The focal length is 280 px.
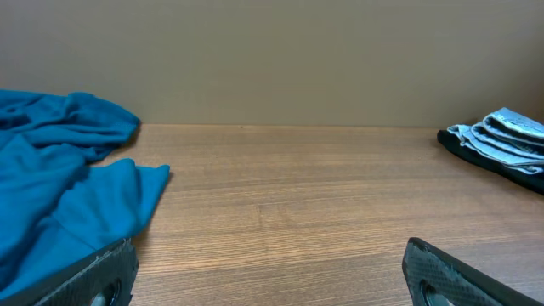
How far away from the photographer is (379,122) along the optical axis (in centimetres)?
70.0

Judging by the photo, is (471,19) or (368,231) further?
(471,19)

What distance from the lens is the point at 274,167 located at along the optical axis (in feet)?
1.576

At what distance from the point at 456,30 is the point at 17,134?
82.9 cm

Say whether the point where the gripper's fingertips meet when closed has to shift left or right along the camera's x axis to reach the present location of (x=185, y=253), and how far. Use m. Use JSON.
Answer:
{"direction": "left", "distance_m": 0.096}

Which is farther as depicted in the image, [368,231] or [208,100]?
[208,100]

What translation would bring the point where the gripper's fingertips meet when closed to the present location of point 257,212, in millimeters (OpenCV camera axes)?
(-20, 47, 282)

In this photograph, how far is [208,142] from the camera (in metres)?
0.536

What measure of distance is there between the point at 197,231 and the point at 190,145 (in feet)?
0.728

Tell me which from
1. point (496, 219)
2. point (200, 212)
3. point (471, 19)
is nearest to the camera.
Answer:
point (200, 212)

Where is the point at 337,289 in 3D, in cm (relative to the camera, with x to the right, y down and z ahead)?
(6.8, 14.1, 28.6)

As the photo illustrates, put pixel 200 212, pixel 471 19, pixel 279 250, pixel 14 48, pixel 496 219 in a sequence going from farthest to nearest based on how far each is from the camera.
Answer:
pixel 471 19 > pixel 14 48 > pixel 496 219 > pixel 200 212 > pixel 279 250

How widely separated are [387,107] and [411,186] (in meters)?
0.269

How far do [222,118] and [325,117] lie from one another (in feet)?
0.801

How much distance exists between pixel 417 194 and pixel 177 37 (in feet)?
1.656

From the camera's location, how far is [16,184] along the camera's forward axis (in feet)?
1.012

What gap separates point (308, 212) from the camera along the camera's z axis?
15.35 inches

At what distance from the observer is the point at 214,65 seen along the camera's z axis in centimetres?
54.5

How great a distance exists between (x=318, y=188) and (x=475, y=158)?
0.373 meters

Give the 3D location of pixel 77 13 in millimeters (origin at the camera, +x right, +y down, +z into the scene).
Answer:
(-327, -236, 458)

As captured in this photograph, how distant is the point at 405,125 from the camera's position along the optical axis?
0.720 metres

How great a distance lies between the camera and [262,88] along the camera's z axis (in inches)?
23.19

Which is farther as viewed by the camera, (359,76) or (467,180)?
(359,76)

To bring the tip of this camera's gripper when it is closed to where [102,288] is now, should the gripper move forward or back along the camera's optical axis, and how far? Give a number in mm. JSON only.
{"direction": "back", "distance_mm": 18}

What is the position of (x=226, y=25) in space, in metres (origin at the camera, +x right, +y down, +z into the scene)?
(-0.085, -0.239, 0.509)

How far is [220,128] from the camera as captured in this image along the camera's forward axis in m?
0.595

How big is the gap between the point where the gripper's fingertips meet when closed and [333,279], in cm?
23.6
